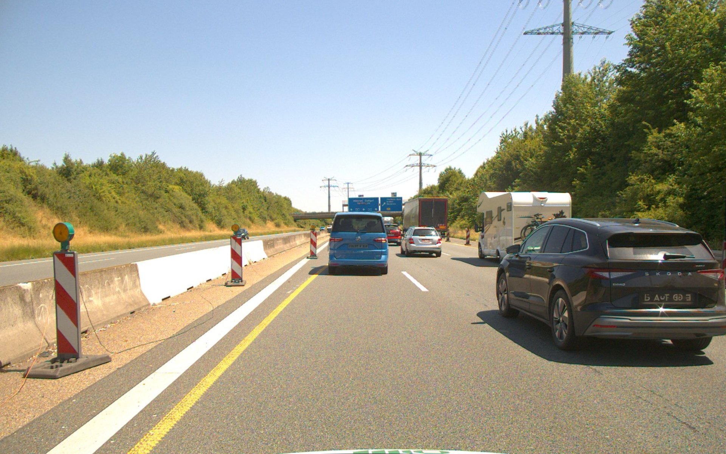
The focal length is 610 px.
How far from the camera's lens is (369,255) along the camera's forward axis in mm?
18375

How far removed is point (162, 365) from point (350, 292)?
24.2 ft

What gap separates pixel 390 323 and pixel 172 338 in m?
3.27

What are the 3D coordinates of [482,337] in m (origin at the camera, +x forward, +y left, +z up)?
(8.42, -1.56, -1.50)

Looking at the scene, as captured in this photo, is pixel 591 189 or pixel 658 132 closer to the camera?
pixel 658 132

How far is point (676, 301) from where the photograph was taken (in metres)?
6.58

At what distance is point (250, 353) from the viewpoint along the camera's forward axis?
7.14 m

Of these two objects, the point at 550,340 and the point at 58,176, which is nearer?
the point at 550,340

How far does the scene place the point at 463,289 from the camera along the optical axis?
14695mm

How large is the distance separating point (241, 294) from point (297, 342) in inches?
217

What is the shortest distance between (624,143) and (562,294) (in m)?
36.8

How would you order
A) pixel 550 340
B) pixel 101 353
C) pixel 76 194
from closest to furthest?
pixel 101 353
pixel 550 340
pixel 76 194

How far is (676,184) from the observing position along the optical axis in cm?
2984

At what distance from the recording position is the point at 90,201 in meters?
62.8

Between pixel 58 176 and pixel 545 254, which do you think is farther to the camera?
pixel 58 176

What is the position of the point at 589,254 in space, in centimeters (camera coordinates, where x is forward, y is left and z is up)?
(739, -267, -36)

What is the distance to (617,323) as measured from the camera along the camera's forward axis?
660 cm

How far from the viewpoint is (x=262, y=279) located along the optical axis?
16.5 meters

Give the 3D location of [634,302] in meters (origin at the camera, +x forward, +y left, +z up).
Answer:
(6.36, -2.77, -0.79)

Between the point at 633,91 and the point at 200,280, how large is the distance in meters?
34.5

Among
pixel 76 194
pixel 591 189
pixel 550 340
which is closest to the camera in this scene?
pixel 550 340

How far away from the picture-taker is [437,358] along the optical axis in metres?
7.10

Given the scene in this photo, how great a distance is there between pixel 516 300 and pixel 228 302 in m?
5.58
